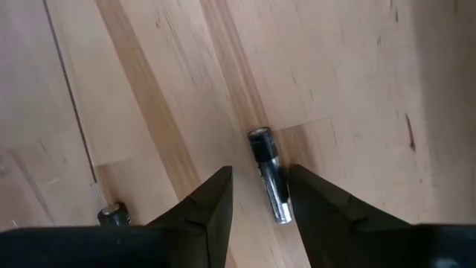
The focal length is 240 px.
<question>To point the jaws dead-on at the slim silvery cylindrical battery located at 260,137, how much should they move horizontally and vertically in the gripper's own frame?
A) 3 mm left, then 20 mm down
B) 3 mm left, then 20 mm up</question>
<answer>B)</answer>
